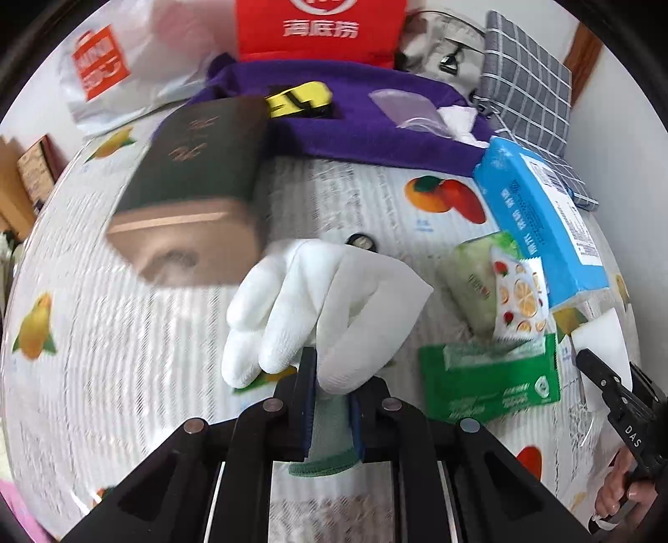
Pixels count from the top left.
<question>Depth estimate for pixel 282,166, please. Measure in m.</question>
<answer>About 0.190m.</answer>
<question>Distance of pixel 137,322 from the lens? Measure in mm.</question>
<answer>About 128mm.</answer>
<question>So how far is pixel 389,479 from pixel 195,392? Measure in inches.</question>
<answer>About 4.5in.</answer>
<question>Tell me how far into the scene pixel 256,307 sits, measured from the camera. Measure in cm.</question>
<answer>About 10.9cm.</answer>
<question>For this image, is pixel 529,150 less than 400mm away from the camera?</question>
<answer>Yes.</answer>
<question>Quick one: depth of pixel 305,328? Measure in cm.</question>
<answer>About 10.8cm.</answer>
